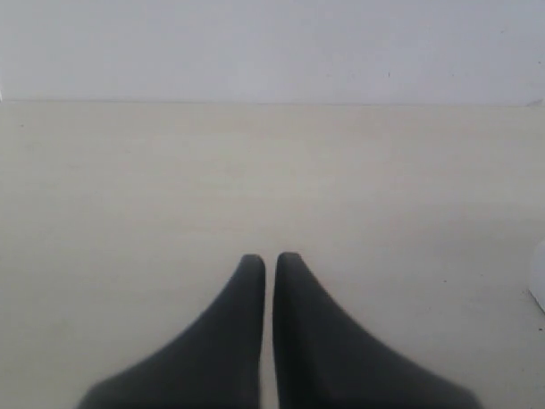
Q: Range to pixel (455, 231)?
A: That's 40 cm.
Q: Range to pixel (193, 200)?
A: That's 45 cm.
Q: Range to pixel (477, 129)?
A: That's 58 cm.
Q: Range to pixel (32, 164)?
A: That's 50 cm.
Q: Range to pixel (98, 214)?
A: That's 43 cm.
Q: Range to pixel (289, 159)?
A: That's 52 cm.
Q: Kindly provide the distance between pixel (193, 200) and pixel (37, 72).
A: 36 cm
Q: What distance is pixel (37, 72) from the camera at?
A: The depth is 62 cm.
